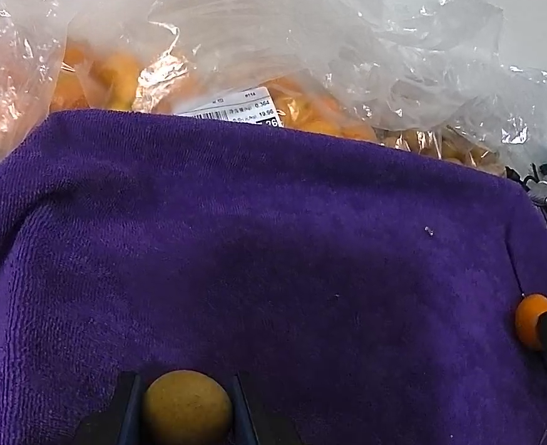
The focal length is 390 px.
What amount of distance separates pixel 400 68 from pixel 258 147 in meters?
0.130

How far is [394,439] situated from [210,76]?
0.640 feet

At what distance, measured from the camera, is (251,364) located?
0.451 ft

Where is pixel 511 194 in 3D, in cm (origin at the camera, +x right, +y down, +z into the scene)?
(18.8, -2.9, 26.0)

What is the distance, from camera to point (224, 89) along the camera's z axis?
205 millimetres

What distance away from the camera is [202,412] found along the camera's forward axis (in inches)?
3.74

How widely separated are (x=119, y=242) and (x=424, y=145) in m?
0.219

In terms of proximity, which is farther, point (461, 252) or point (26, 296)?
point (461, 252)

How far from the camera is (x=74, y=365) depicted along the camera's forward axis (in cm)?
9.7

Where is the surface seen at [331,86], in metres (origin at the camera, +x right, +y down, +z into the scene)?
(0.039, -0.085, 0.231)

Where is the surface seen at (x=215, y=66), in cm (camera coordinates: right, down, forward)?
(-2.7, -8.5, 19.7)

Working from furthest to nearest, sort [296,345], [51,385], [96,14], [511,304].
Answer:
[511,304], [96,14], [296,345], [51,385]

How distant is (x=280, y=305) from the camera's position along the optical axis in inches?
6.30

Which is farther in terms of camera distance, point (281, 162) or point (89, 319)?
point (281, 162)

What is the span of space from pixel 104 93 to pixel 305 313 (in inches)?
5.77

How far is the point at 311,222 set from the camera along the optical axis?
0.659 ft

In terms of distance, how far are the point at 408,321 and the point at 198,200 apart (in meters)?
0.118

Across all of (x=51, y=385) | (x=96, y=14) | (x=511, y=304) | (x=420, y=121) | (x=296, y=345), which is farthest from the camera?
(x=420, y=121)

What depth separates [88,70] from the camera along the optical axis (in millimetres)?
174

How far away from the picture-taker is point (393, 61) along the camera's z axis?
0.238 m

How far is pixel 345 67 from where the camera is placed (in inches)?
9.18

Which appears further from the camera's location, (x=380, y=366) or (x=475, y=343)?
(x=475, y=343)

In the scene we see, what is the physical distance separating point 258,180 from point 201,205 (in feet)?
0.110
